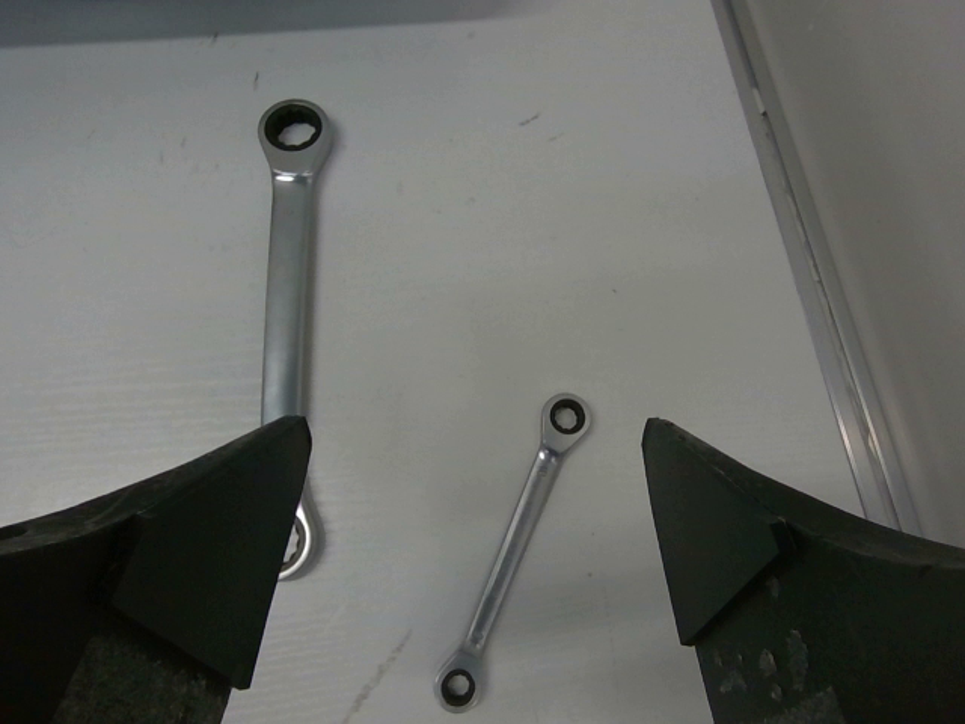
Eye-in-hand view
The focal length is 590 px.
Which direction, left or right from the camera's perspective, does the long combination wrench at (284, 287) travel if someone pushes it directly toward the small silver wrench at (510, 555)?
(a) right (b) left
(a) right
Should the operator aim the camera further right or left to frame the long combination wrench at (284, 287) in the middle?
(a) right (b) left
(b) left
